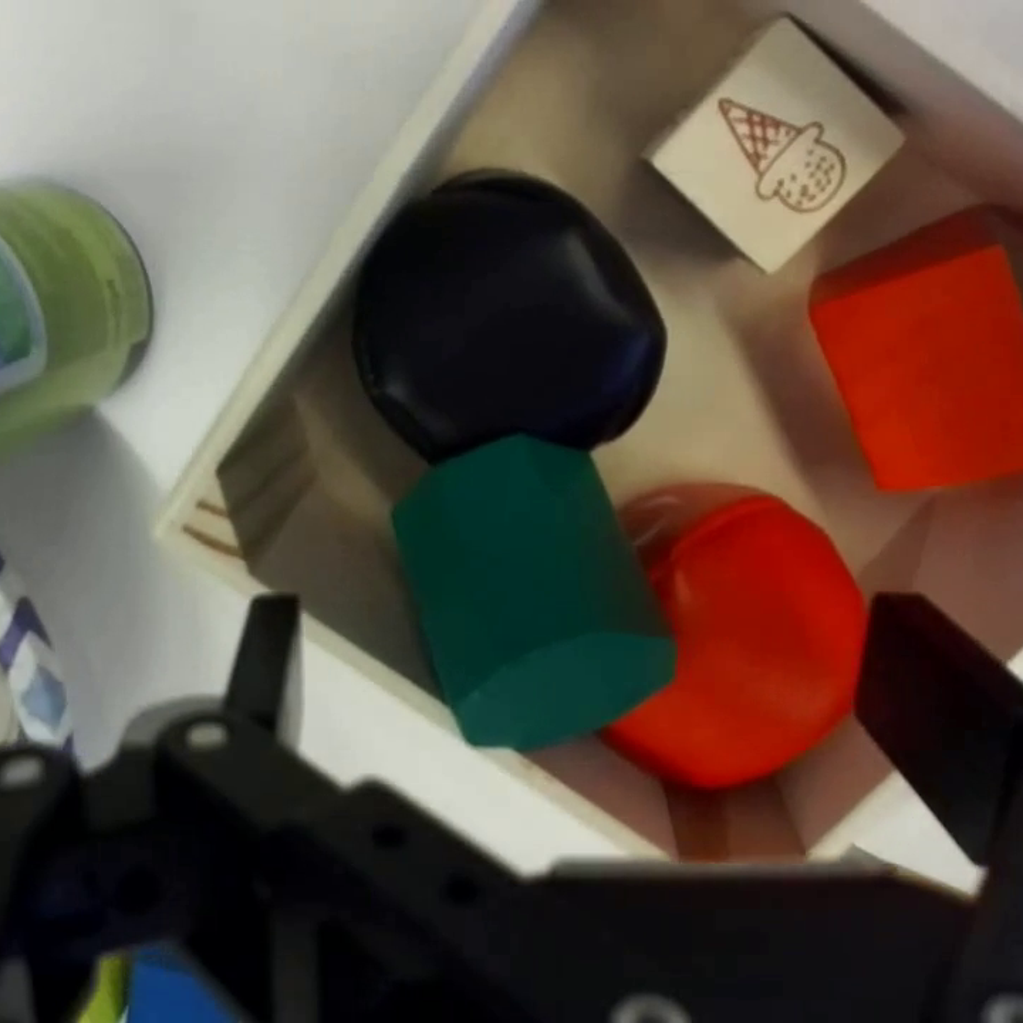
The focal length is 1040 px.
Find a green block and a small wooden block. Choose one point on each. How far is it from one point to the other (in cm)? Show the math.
Green block: at (540, 615), depth ~ 15.3 cm
Small wooden block: at (787, 139), depth ~ 17.2 cm
Gap across the image ~ 8.8 cm
Depth gap = 17.2 - 15.3 = 1.9 cm
Straight-line distance = sqrt(gap across the image**2 + depth gap**2) = sqrt(8.8**2 + 1.9**2) = 9.0 cm
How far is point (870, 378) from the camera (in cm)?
18.8
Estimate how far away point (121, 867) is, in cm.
11.3
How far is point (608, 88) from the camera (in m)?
0.197
